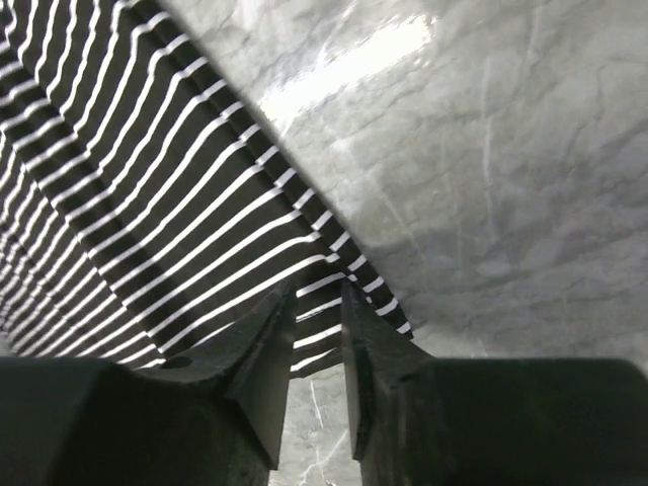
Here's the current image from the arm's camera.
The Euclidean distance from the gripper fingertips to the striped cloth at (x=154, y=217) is 9 cm.
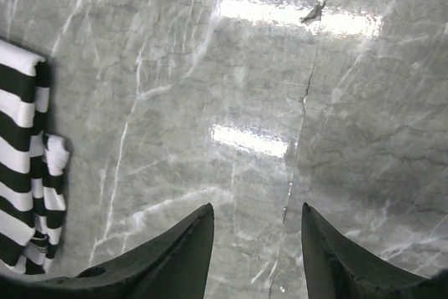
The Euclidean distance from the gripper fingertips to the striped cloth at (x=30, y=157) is 20 cm.
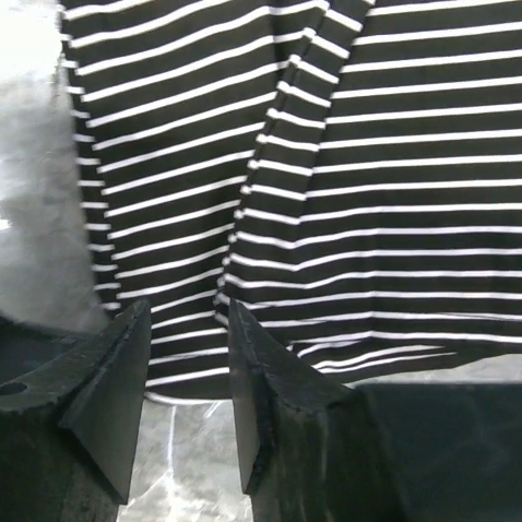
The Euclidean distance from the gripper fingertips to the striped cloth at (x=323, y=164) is 9 cm.
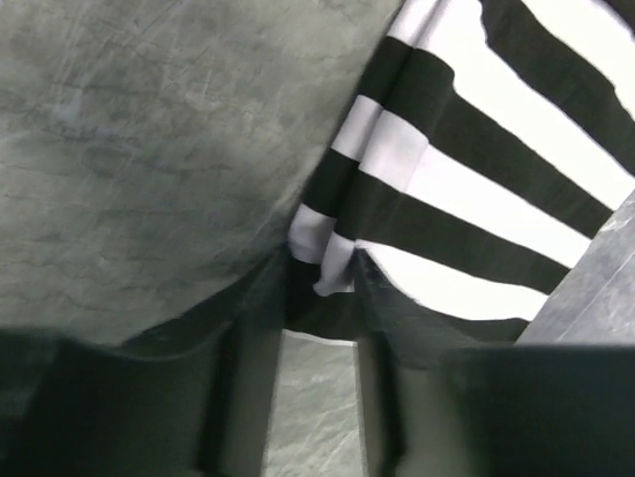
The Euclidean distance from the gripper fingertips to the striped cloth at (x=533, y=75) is 11 cm.
